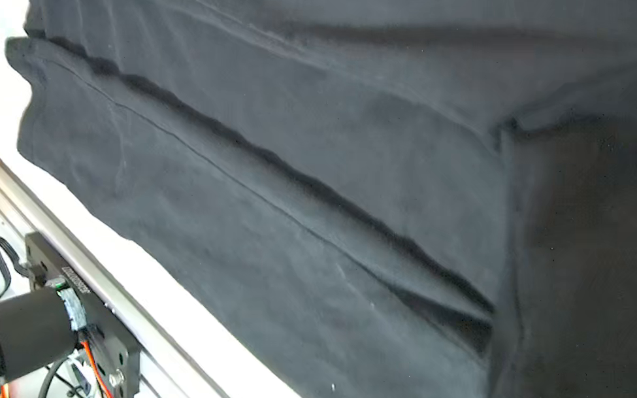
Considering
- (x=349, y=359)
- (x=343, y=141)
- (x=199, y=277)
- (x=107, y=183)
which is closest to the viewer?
(x=343, y=141)

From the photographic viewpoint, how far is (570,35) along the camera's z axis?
0.376ft

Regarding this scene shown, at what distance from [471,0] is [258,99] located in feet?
0.366

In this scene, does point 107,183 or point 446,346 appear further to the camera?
point 107,183

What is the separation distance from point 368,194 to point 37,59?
0.346 m

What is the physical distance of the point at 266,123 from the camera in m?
0.214

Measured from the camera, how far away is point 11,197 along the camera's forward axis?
550 mm

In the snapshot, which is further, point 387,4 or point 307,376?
point 307,376

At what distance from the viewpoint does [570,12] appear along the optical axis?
0.372ft

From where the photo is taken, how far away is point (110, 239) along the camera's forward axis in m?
0.384

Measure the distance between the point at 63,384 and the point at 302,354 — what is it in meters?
0.412

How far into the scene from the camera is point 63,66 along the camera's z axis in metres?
0.365

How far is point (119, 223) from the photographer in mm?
362

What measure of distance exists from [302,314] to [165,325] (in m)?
0.158

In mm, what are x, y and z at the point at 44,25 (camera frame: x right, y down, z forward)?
(-204, -126, 377)

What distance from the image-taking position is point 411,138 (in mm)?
158

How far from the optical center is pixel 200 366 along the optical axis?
1.063 ft

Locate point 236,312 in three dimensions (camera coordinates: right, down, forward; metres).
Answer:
(-0.045, 0.062, 0.275)

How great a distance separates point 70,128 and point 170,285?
15.4cm

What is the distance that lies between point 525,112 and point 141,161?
0.842 ft

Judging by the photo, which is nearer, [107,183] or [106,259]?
[107,183]

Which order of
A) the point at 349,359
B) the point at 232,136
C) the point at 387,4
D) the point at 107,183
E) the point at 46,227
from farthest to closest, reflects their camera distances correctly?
the point at 46,227, the point at 107,183, the point at 232,136, the point at 349,359, the point at 387,4

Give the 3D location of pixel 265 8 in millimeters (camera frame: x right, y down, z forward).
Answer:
(-21, -78, 196)
